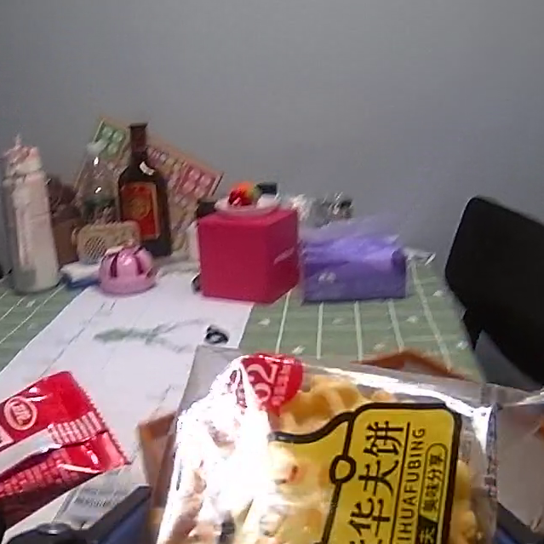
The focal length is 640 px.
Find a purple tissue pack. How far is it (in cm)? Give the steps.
Pixel: (344, 268)
Edges: (301, 266), (406, 263)
Size in the image = √((406 − 301)² + (266 − 263)²) = 105 px
Physical size ≈ 14.7 cm
Depth = focal length × physical size ÷ size in the image = 640 × 14.7 ÷ 105 = 89.6 cm
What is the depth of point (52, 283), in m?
1.012
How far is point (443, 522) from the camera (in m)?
0.115
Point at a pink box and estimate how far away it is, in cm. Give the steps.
Pixel: (249, 252)
Edges: (246, 211), (251, 301)
Size in the image = √((251 − 246)² + (301 − 211)²) = 90 px
Physical size ≈ 12.9 cm
Depth = focal length × physical size ÷ size in the image = 640 × 12.9 ÷ 90 = 91.7 cm
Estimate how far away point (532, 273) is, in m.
0.809
